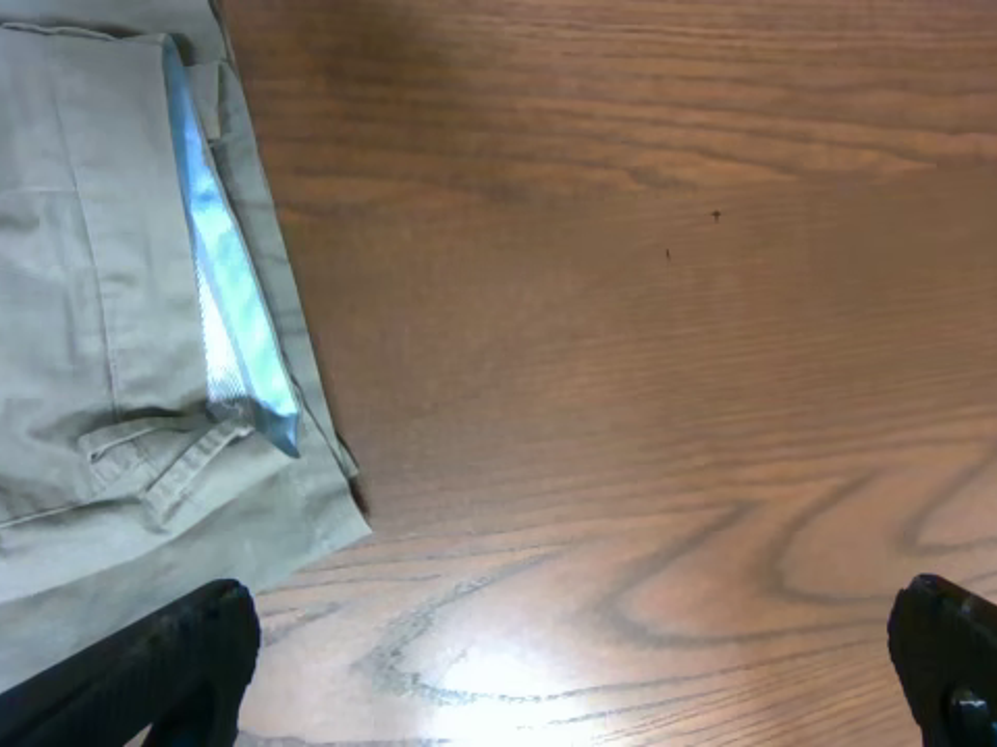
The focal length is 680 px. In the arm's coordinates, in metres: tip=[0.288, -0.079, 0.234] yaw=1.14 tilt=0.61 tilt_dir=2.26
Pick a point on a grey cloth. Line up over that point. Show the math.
Grey cloth: pixel (250, 511)
Spot straight below the gripper: (425, 482)
Offset right in the picture: about -0.074 m
Offset up in the picture: about -0.010 m
Picture right, in the arm's axes = (cos(yaw), sin(yaw)) = (cos(1.14), sin(1.14)) = (0.418, 0.909)
Picture up, in the arm's axes = (-sin(yaw), cos(yaw)) = (-0.909, 0.418)
Move = offset right * picture right + offset up * picture up = -0.074 * (0.418, 0.909) + (-0.010) * (-0.909, 0.418) = (-0.022, -0.071) m
New position = tip + move = (0.288, -0.079) + (-0.022, -0.071) = (0.266, -0.150) m
Distance to move = sqrt((-0.022)^2 + (-0.071)^2) = 0.074 m
Already lined up (within 0.02 m)? 0.074 >= 0.02, so no
